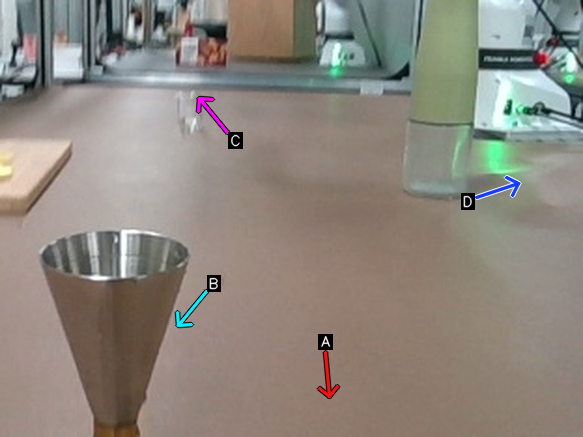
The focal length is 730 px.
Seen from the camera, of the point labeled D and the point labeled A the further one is the point labeled D.
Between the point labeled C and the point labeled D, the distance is 101.5 centimeters.
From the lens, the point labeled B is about 45.4 centimeters away.
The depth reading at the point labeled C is 177.4 centimeters.
